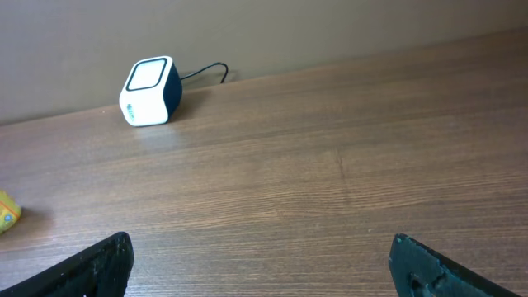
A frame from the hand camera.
Input: Distance the end effector must still advance to come level with the white barcode scanner at pixel <151, 93>? Give it in inches. Format: JSON
Output: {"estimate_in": 15.4}
Input: hmm, the white barcode scanner at pixel <151, 93>... left of my hand or right? Format: JSON
Output: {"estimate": "left"}
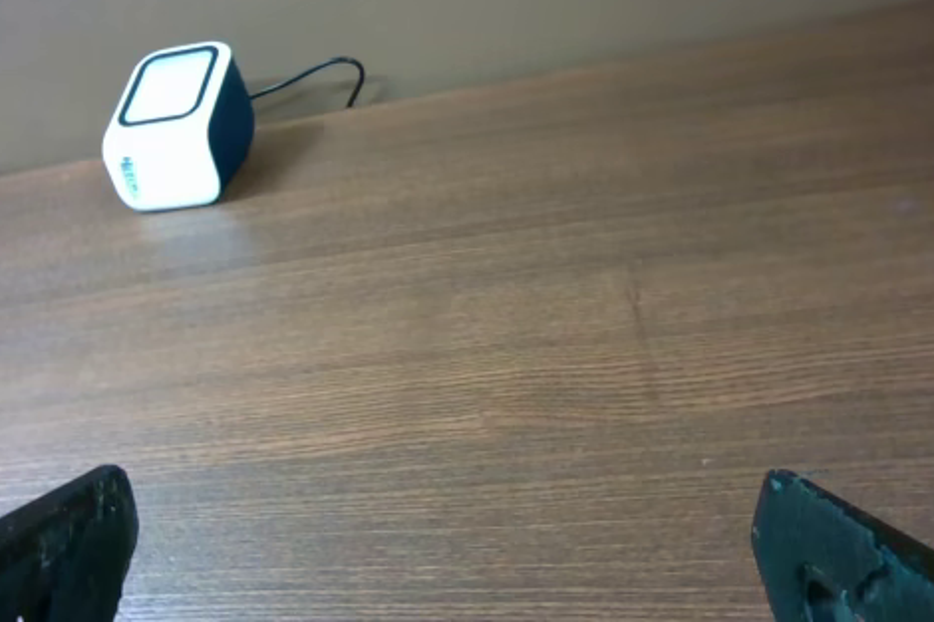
Input: Distance the end effector must still advance to come level with the white barcode scanner at pixel <179, 132>? Give it in inches. Format: JSON
Output: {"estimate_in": 15.4}
Input: hmm, the white barcode scanner at pixel <179, 132>... left of my hand or right? Format: JSON
Output: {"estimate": "left"}
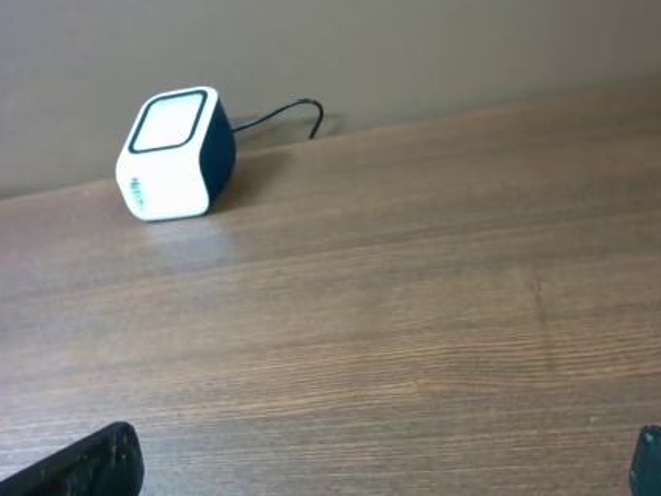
Input: Distance the end effector must still advance to come level with the white barcode scanner at pixel <177, 158>? Give it in inches. Format: JSON
Output: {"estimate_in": 15.4}
Input: hmm, the white barcode scanner at pixel <177, 158>... left of my hand or right? Format: JSON
Output: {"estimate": "left"}
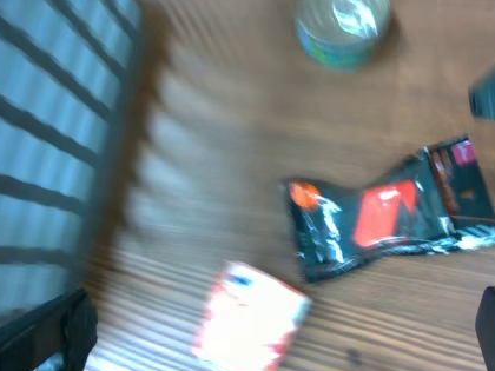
Input: Distance the end effector must still advance to come level with the packet at pixel <421, 213>? Give it in inches. Format: JSON
Output: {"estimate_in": 6.5}
Input: hmm, the packet at pixel <421, 213>... left of my hand or right? Format: JSON
Output: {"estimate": "right"}
